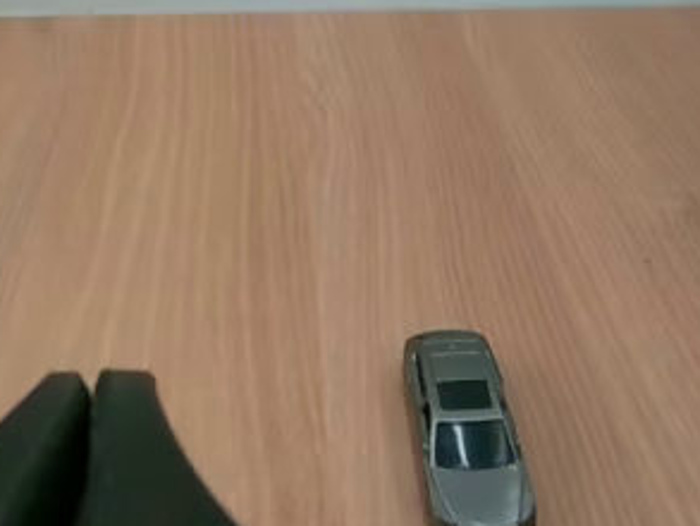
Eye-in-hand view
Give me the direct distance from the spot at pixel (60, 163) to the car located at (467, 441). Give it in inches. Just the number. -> 8.0
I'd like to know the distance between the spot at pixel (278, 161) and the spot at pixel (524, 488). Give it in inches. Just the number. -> 6.9
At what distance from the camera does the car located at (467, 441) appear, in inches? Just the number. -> 10.1
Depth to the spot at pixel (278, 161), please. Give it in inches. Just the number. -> 14.8
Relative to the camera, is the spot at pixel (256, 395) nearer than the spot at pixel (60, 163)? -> yes
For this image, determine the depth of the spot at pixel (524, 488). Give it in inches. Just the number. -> 9.9
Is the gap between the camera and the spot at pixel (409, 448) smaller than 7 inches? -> no
